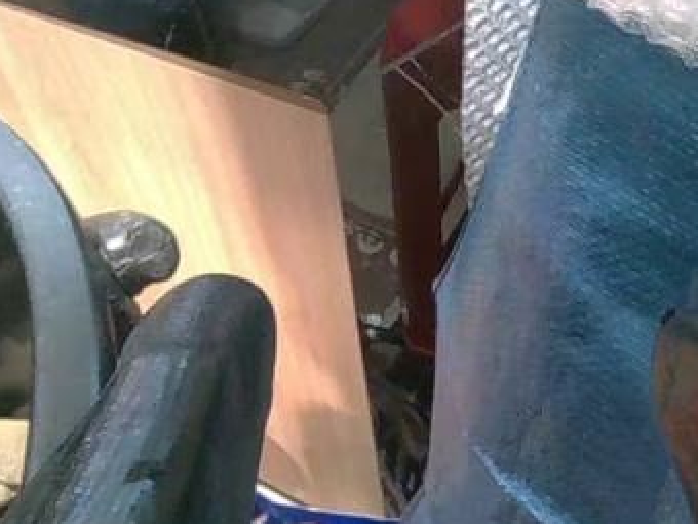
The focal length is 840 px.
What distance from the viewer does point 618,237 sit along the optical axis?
9.40 inches

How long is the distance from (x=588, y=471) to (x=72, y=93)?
0.422 meters

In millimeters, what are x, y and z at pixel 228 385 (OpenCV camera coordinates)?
(-11, 11, 76)

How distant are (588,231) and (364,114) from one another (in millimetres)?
211

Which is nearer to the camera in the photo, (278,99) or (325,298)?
(278,99)

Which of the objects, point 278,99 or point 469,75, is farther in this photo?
point 278,99

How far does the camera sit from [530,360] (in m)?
0.310

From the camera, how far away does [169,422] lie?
6.9 cm

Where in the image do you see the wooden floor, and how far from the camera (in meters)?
(204, 155), 0.543 meters

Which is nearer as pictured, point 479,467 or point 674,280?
point 674,280

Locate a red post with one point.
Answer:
[417,155]

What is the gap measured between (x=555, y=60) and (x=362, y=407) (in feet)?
1.689

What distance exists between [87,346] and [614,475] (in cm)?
21.9

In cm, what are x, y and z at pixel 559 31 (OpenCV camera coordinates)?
(5.5, -6.0, 21.2)

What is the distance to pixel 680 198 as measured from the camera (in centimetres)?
21.1

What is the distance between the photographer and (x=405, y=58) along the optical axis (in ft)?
1.261

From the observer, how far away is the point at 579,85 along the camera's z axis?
0.707ft

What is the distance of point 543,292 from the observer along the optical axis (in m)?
0.287

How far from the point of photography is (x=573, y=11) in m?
0.201
